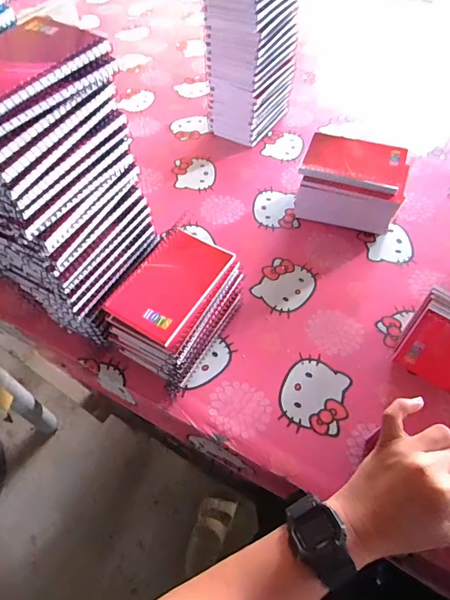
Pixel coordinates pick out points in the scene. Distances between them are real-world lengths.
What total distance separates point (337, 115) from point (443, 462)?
654mm

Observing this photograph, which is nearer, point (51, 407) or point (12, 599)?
point (12, 599)

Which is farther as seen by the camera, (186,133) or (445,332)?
(186,133)

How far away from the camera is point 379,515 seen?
0.291m

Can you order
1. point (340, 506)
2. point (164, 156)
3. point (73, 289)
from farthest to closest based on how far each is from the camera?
1. point (164, 156)
2. point (73, 289)
3. point (340, 506)

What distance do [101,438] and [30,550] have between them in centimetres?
33.0

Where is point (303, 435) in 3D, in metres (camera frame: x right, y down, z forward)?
(0.082, 0.143, 0.413)

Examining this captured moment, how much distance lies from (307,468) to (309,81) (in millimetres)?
767

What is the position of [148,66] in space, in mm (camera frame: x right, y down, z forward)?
(-167, -512, 861)

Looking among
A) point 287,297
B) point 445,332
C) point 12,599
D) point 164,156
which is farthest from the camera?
point 12,599

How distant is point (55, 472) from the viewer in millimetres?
1191

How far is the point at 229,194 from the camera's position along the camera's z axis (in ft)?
2.030

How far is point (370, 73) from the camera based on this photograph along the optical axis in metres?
1.062

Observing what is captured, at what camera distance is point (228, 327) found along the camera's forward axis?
1.578 feet

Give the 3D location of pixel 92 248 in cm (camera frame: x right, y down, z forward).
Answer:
(-12.8, -5.0, 38.1)

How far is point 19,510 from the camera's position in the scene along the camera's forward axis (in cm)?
112.1

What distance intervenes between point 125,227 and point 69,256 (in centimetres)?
7.3

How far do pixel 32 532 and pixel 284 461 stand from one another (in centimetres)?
103.0

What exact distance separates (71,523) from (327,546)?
1073 mm

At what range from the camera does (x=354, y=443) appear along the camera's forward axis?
407mm

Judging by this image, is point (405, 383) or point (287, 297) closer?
point (405, 383)

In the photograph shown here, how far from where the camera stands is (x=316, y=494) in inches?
15.06

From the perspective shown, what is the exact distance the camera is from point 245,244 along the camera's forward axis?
56.3 centimetres
